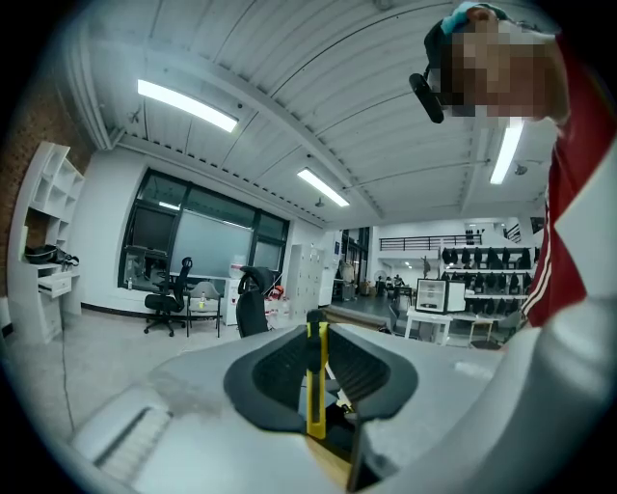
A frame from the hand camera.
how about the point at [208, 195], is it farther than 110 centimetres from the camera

yes

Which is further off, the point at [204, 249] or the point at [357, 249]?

the point at [357, 249]

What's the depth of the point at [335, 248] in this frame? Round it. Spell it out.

four hundred ninety-two centimetres

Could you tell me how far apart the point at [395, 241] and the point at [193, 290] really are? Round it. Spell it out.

five hundred eighty-three centimetres

